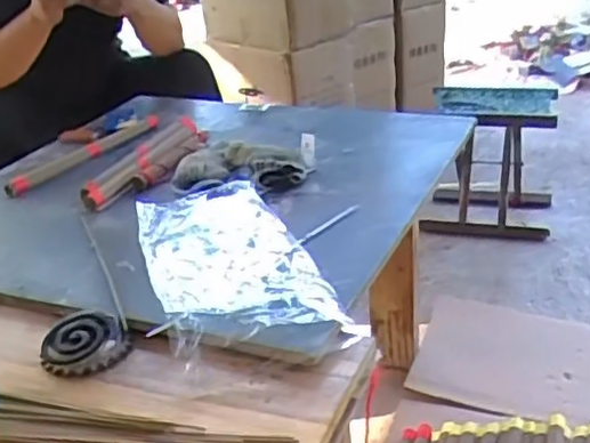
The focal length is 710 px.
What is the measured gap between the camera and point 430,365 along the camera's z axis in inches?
48.36

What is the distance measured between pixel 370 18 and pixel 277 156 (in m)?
1.304

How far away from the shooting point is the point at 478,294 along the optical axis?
1.495 m

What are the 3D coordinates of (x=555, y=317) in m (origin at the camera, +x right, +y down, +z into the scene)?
(0.498, 0.185, 1.371)

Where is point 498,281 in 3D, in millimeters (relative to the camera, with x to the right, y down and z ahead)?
(443, 131, 1557)

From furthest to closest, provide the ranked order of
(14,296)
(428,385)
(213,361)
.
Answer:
(428,385)
(14,296)
(213,361)

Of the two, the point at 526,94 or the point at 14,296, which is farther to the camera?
the point at 526,94

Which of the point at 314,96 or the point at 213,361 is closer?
the point at 213,361

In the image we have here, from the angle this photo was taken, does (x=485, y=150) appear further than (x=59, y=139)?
Yes

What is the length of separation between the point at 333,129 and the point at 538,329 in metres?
0.554

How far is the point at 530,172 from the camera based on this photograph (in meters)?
1.994

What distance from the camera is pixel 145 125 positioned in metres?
1.283

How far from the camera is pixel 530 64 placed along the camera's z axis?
9.142 feet

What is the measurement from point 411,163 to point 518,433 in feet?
1.315

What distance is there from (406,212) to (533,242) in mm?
899

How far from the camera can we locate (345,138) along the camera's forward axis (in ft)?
3.716

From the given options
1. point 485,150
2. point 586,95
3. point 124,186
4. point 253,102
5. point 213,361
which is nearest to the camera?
point 213,361

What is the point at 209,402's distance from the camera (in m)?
0.620

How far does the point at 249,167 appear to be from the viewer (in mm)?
1006

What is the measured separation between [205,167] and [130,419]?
0.482 m

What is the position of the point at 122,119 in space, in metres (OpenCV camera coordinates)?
(-0.321, -0.190, 1.320)

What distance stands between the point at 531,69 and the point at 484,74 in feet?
0.577

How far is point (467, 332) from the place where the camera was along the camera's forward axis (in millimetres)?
1315
